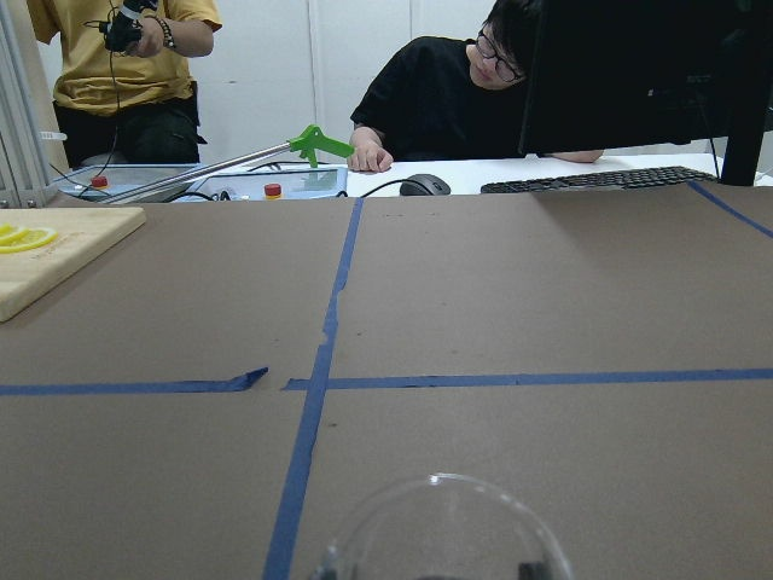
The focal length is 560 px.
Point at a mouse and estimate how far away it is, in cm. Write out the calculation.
Location: (428, 184)
Edges: (401, 184), (447, 184)
Span in the image = 447 - 401 = 46 px
Physical span ~ 8.7 cm
Depth = focal length * physical span / span in the image = 560 * 8.7 / 46 = 105.9 cm
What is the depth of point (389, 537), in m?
0.216
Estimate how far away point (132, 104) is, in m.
1.610
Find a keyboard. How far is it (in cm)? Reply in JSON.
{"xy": [654, 175], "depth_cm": 108.0}
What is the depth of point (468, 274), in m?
0.463
